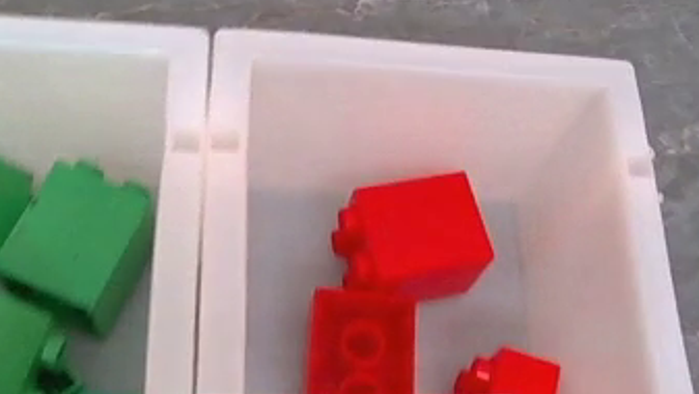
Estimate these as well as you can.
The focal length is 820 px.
Input: Numbering them 1 and 2 from the left in this photo, which gets number 1, the red lego at (409, 237) or the green lego at (77, 251)?
Output: the green lego
Input: To drag the green lego at (77, 251) away from the red lego at (409, 237), should I pull it leftward in the picture?
Output: yes
